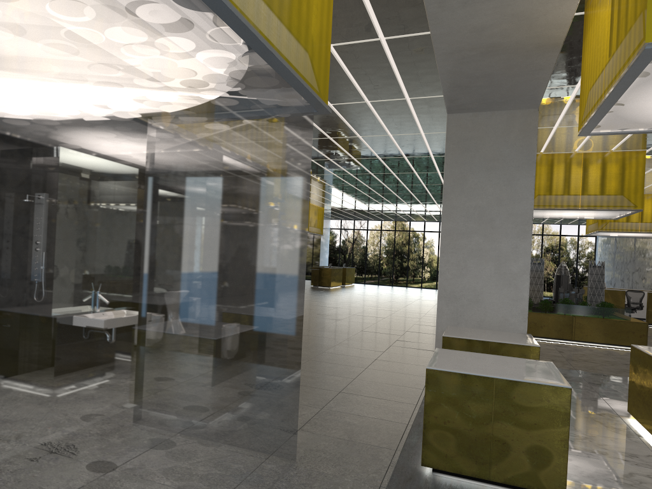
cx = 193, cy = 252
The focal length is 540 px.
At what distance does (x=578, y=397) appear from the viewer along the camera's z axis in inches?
383

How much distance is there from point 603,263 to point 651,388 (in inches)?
545

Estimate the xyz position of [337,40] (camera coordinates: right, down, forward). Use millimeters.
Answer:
(2409, -3553, 9093)

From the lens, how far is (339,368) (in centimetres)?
1110

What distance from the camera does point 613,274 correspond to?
36173mm

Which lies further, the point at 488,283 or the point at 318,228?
the point at 318,228

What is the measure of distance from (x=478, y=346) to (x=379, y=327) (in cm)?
1036

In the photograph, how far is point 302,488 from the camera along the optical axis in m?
5.28

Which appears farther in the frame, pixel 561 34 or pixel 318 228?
pixel 318 228

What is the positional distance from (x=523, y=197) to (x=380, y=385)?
4.71 m

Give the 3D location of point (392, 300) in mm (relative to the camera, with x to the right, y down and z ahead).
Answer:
(11300, 2738, 30950)

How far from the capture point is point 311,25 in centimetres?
532

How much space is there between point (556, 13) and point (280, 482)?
6.40 m

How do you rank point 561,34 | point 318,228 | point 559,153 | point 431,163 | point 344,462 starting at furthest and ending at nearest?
point 318,228
point 431,163
point 559,153
point 561,34
point 344,462

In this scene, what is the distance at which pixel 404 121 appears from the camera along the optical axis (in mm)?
14153

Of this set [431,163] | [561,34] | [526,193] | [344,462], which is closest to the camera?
[344,462]

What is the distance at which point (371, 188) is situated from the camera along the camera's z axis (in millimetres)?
28158

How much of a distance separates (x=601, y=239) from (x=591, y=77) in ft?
138

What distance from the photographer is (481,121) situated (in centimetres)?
1096

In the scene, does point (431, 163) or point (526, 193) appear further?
point (431, 163)

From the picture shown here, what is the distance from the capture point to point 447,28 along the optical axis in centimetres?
716

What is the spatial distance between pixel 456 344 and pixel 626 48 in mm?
4632

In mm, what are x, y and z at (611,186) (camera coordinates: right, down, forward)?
(12543, -1978, 16312)
